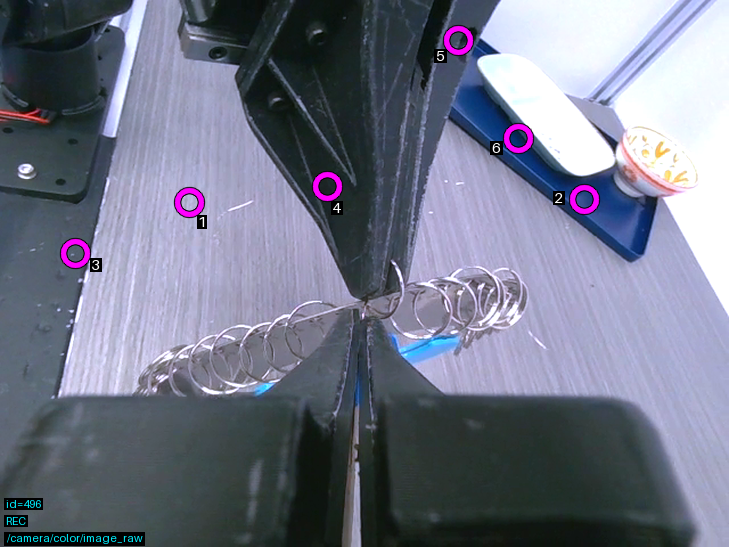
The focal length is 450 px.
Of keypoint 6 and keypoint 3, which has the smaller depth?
Keypoint 3
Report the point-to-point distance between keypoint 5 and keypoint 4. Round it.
6 centimeters
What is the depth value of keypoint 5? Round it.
12 centimeters
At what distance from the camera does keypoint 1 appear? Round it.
35 centimeters
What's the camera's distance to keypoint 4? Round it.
15 centimeters
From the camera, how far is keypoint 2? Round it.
56 centimeters
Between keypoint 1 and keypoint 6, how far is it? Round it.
41 centimeters
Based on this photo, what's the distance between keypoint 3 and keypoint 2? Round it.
54 centimeters
